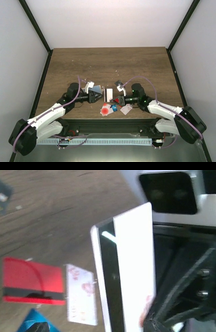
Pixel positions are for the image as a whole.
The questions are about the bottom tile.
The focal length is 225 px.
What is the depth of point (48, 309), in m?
0.277
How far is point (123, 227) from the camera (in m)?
0.112
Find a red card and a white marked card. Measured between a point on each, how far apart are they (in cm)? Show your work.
Red card: at (33, 281), depth ≈ 27.9 cm
White marked card: at (80, 294), depth ≈ 33.1 cm
Gap in the image plane ≈ 6.1 cm
Depth gap = 33.1 − 27.9 = 5.2 cm
Straight-line distance = √(gap in the image plane² + depth gap²) = √(6.1² + 5.2²) = 8.0 cm
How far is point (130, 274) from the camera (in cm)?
12.4
